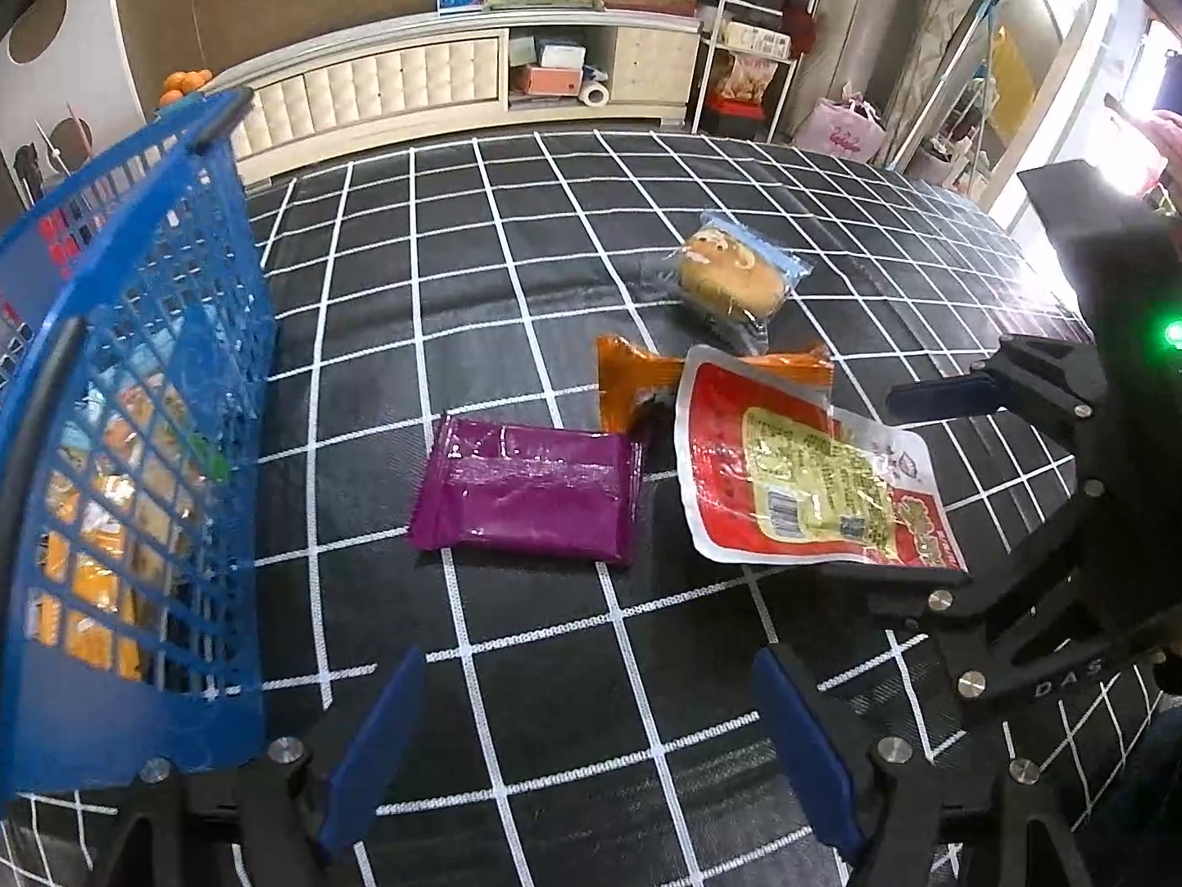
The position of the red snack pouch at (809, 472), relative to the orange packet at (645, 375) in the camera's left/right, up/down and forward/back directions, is 6.2 cm to the right, 3.4 cm down and 0.0 cm forward.
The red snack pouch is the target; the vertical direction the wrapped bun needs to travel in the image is down.
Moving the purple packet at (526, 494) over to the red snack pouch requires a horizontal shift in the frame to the right.
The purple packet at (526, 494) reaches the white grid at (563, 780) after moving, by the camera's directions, 1.4 cm to the right, 8.9 cm down and 3.4 cm back.
